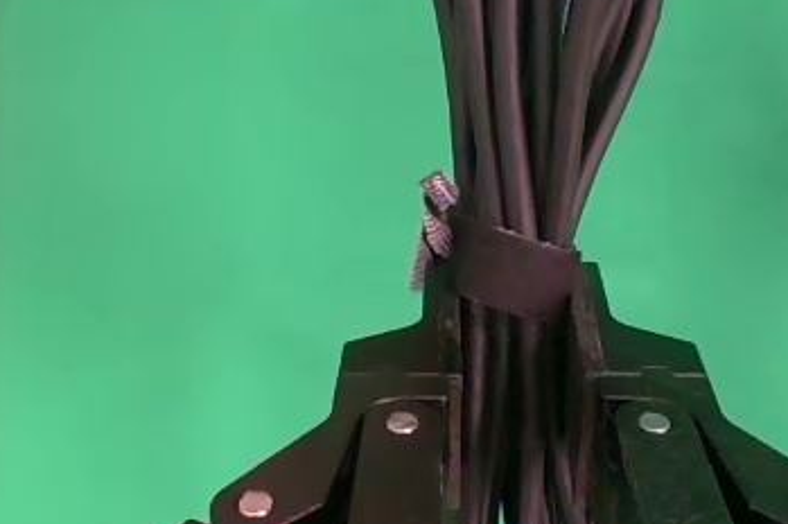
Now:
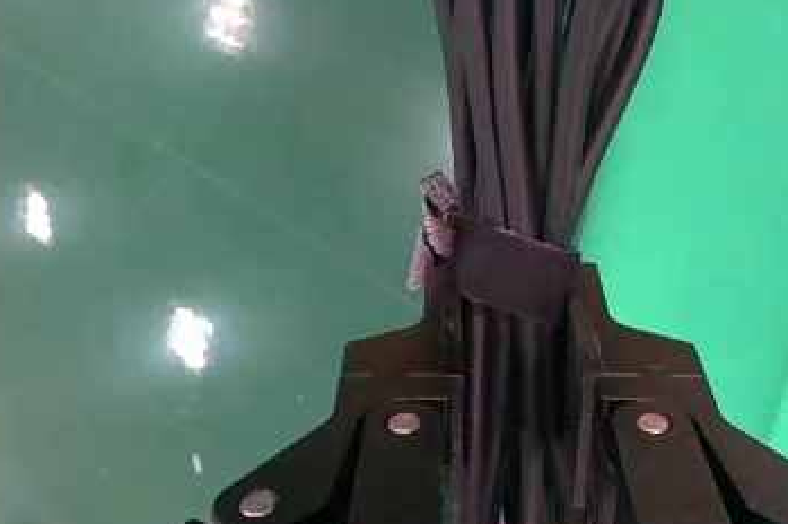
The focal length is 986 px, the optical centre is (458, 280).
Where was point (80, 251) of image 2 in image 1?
out of view
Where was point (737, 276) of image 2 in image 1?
[103, 418]
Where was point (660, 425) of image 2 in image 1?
on the gripper
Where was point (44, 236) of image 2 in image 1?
out of view
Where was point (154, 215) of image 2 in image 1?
out of view
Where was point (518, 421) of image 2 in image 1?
moved
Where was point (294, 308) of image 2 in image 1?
out of view
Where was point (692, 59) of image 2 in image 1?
out of view
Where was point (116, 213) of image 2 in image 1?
out of view
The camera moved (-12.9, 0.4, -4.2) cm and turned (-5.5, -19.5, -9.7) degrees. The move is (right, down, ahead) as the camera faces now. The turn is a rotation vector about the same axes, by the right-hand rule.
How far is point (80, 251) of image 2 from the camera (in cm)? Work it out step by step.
Same point in image 1: out of view, so can't triangulate
Depth ≈ 84.4 cm
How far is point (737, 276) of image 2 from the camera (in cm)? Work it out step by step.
Same point in image 1: (103, 418)
Lens distortion: small
With the camera's turn undone = (103, 418) rotated by (5.5, 19.5, 9.7) degrees = (444, 286)
Parallax in x = 444 − 737 = -293 px
Pixels from centre = 444 − 458 = -14 px
Depth = (focal length × move right − pixels from centre × move ahead) ÷ parallax = (986 × (-12.9) − (-14) × (-4.2)) ÷ (-293) = (-12719.4 − 58.8) ÷ (-293) = -12778.2 ÷ (-293) = 43.6 cm
